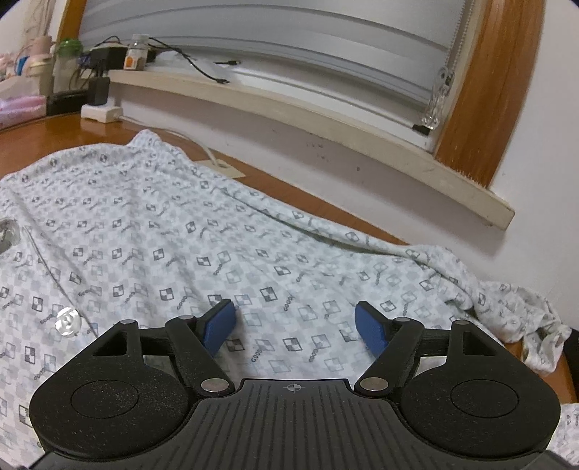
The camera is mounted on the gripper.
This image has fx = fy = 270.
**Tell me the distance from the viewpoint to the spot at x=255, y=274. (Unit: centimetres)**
19.3 cm from the camera.

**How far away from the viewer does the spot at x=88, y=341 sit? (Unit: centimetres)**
Roughly 10.4 cm.

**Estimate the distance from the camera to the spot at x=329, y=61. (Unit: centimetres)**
That's 35.4 cm.

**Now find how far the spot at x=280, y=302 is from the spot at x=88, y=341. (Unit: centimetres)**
12.3 cm

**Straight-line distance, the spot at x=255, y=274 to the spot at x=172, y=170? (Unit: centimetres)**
Somewhere around 19.0 cm.

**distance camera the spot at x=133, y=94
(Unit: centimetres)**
I'd say 45.7 cm.

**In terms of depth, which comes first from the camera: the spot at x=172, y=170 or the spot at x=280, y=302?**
The spot at x=280, y=302.

